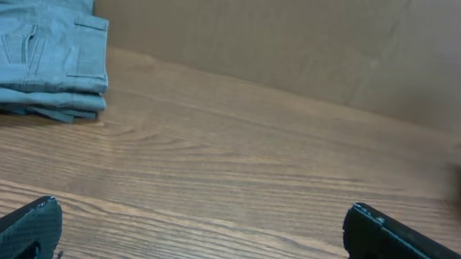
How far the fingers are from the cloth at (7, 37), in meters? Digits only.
0.402
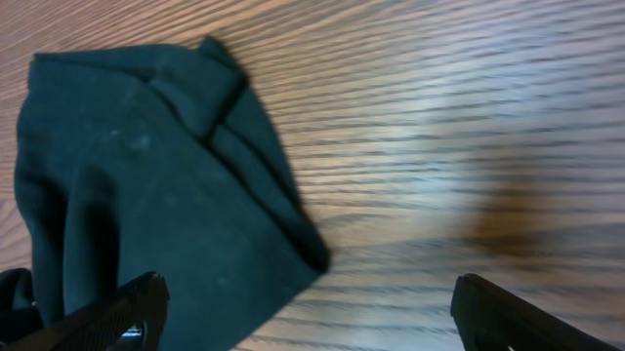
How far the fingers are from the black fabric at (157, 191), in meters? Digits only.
0.115
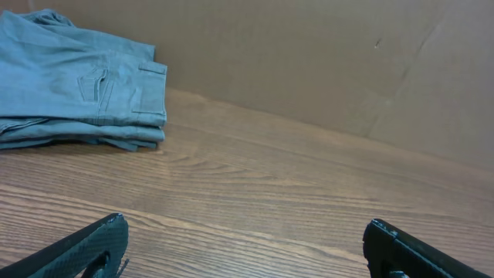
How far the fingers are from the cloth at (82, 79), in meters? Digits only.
0.403
